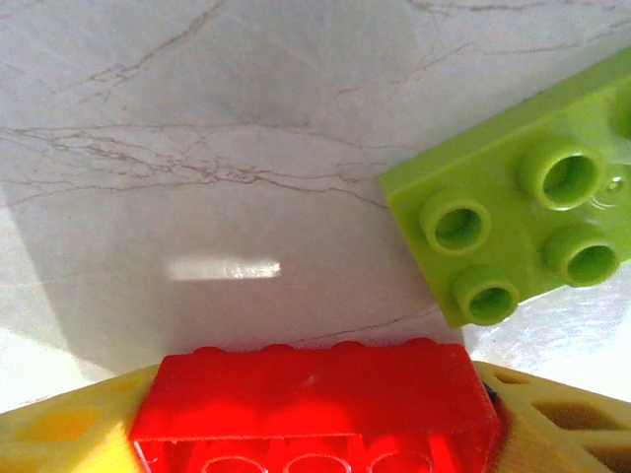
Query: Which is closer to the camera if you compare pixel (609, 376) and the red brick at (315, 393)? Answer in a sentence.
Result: Measured from the camera, the closer of pixel (609, 376) and the red brick at (315, 393) is the red brick at (315, 393).
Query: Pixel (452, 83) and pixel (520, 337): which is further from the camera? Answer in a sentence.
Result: Of pixel (452, 83) and pixel (520, 337), the more remote from the camera is pixel (520, 337).
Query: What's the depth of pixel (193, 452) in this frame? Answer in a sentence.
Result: The z-distance from the camera to pixel (193, 452) is 7.2 centimetres.
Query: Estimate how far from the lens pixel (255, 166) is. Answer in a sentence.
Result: The depth of pixel (255, 166) is 6.7 centimetres.
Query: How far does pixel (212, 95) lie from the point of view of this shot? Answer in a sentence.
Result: Pixel (212, 95) is at a depth of 6.2 centimetres.
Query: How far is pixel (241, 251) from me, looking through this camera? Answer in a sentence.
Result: Pixel (241, 251) appears at a camera distance of 7.6 centimetres.
